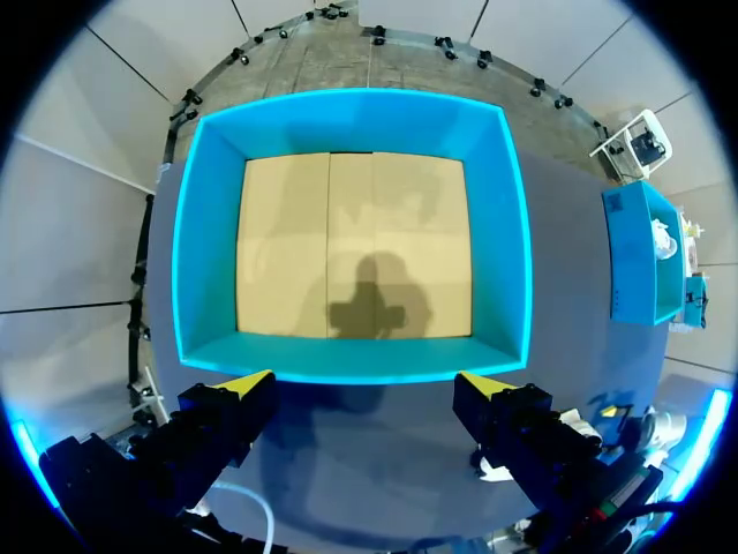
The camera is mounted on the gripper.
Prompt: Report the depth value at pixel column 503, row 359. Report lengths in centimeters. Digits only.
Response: 22.0

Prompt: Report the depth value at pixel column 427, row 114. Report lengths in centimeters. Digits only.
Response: 23.8

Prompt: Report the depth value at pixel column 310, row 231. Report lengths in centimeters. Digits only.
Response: 33.7

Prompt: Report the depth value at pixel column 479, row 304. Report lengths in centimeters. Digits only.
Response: 31.8

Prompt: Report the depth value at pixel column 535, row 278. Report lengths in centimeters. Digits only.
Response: 34.6

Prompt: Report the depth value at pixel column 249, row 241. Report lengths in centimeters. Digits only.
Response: 33.7

